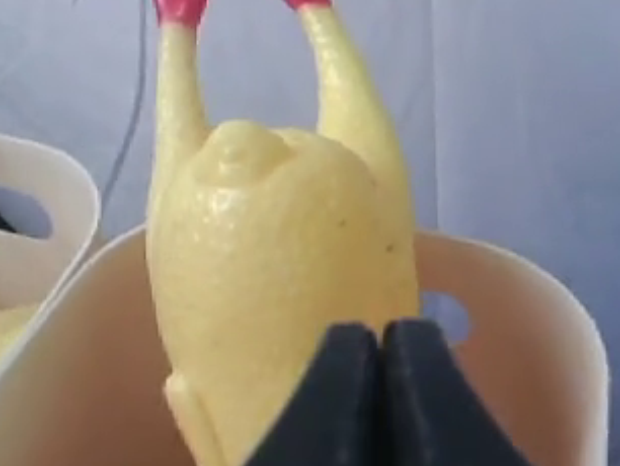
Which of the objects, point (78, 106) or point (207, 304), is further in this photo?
point (78, 106)

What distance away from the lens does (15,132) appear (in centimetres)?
67.3

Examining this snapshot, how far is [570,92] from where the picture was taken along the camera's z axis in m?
0.461

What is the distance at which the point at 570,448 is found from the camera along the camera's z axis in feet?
1.001

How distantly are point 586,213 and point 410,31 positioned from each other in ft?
0.436

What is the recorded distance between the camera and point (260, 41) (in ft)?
1.730

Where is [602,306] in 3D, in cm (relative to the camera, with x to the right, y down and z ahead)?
(16.2, 4.1, 55.0)

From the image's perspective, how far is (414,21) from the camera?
0.472 meters

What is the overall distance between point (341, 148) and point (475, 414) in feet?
0.740

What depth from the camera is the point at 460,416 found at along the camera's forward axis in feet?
0.307

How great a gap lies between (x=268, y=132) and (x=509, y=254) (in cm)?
10.0

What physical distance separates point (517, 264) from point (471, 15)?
0.527 ft

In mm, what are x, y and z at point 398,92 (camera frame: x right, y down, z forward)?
(45, -72, 507)

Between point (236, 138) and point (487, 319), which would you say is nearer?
point (236, 138)

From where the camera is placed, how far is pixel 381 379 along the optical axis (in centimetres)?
10.2

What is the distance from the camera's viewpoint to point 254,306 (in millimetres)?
289

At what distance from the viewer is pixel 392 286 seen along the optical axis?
0.310 m

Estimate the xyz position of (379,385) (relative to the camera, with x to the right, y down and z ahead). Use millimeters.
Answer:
(7, 15, 101)

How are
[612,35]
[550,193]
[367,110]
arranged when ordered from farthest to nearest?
1. [550,193]
2. [612,35]
3. [367,110]

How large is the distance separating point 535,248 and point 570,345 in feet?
0.757

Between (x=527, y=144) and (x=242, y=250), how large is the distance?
247 millimetres

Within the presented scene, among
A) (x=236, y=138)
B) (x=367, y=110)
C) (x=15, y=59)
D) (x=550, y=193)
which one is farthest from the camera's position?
(x=15, y=59)

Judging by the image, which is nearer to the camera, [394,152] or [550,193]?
[394,152]
